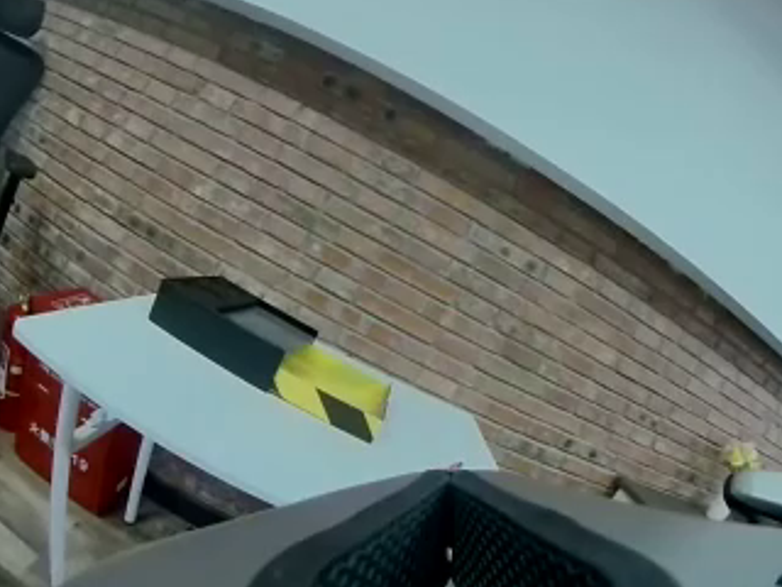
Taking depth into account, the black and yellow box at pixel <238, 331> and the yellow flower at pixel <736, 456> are 154.7 cm apart.
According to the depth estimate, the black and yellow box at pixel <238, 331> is 54.8 cm from the camera.
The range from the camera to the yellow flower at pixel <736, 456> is 104.5 cm.
